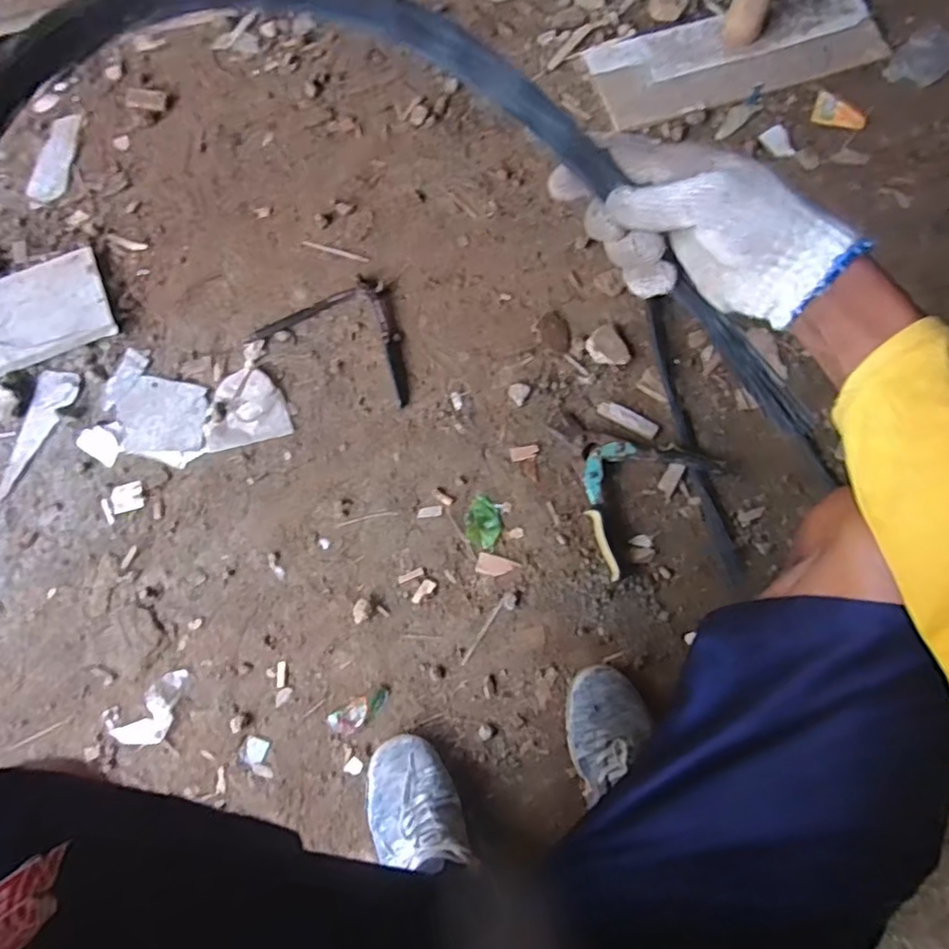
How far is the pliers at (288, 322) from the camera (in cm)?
91.3
